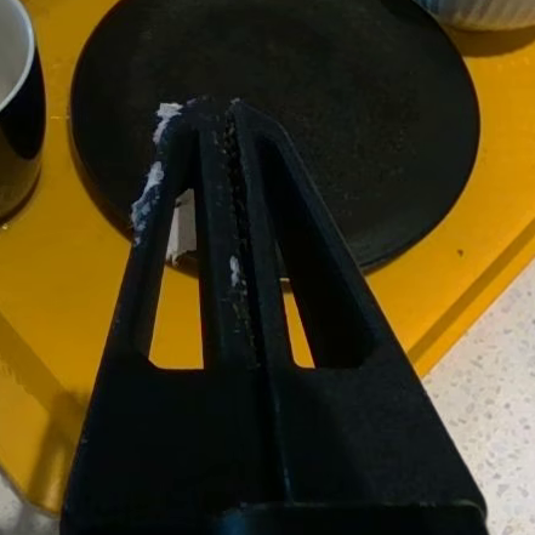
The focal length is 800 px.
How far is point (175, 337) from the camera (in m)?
0.348
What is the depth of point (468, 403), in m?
0.339
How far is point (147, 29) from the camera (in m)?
0.433
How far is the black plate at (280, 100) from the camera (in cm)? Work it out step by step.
True size ≈ 20.5 cm
Endpoints: (76, 65), (478, 135)
Size in the image = √((478 - 76)² + (135 - 65)²) = 408 px
Depth = focal length · true size / size in the image = 800 · 20.5 / 408 = 40.2 cm
